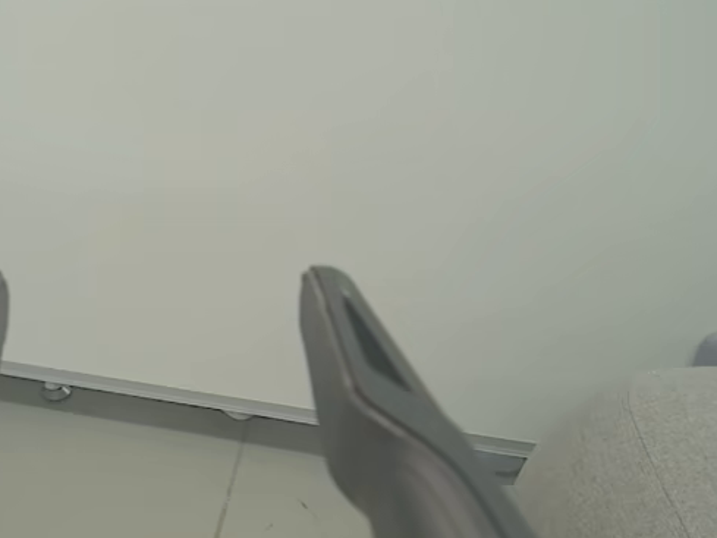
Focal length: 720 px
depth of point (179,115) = 68.6 centimeters
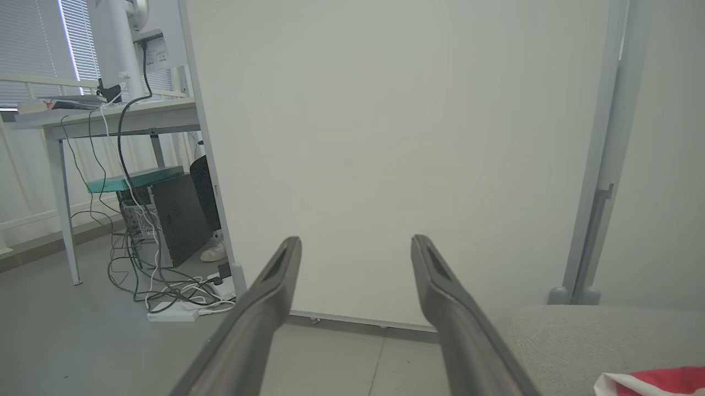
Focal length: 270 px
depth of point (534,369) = 32.6 centimeters
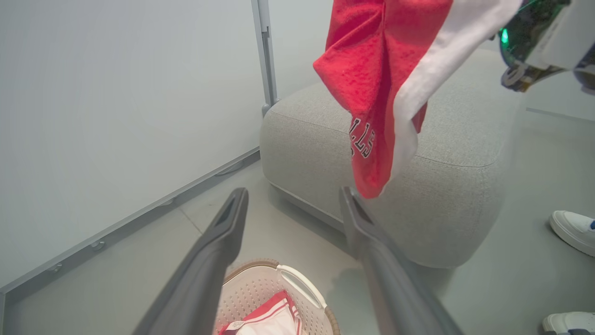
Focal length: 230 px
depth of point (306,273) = 56.3 centimeters
